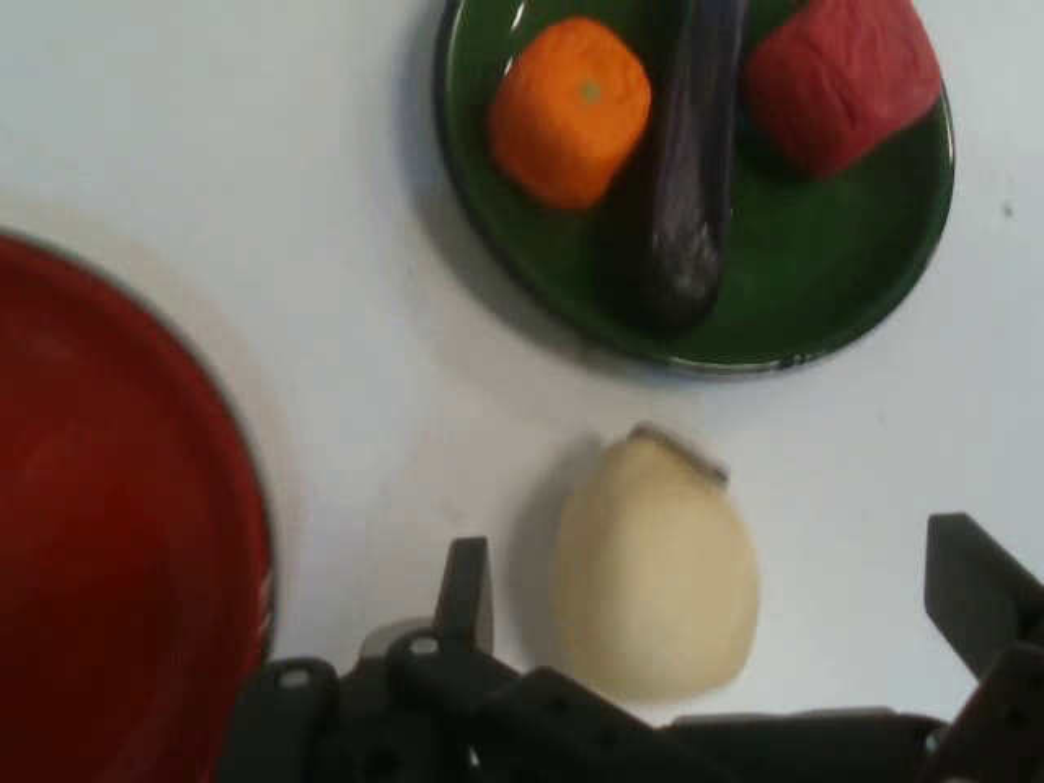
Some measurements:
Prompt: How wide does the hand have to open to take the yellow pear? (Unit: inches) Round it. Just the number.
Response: 3

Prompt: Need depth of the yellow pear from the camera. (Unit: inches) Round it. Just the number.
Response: 13

